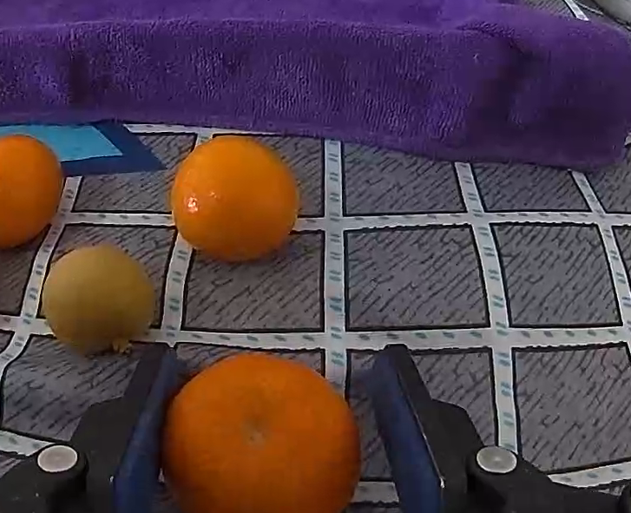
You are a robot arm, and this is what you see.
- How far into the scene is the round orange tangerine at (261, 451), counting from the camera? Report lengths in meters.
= 0.089
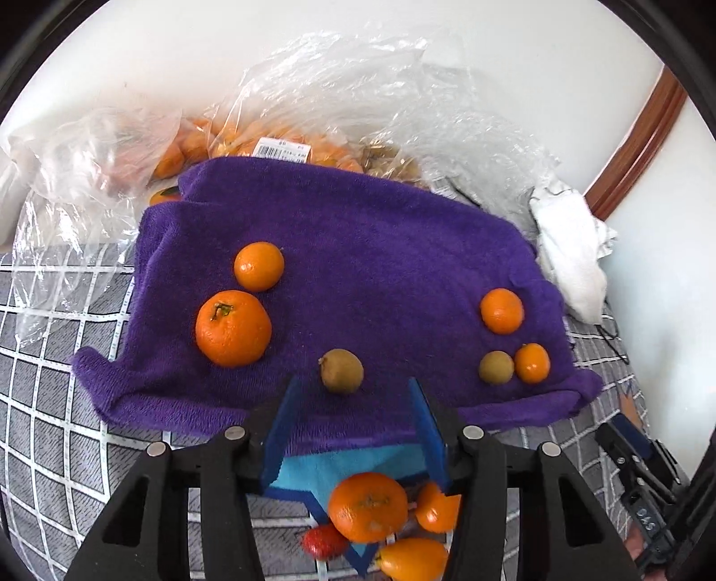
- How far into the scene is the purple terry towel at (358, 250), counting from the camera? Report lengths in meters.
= 0.221
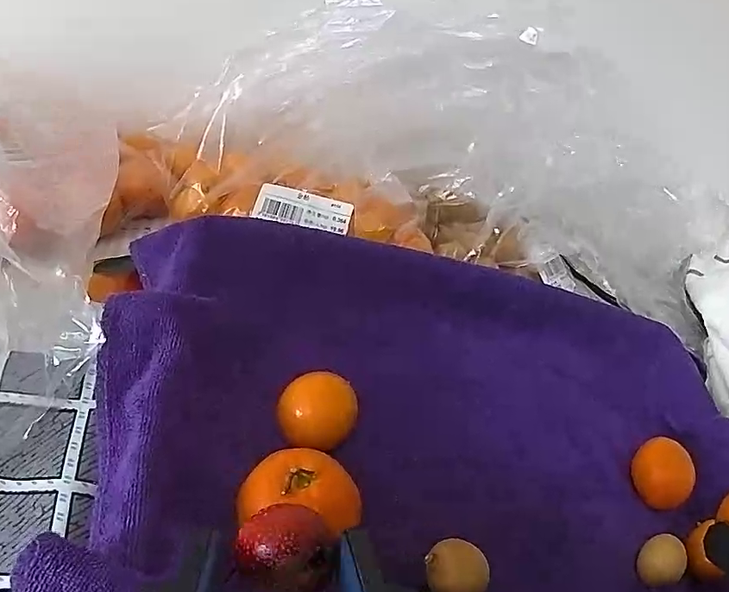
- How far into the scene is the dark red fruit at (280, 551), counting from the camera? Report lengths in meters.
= 0.110
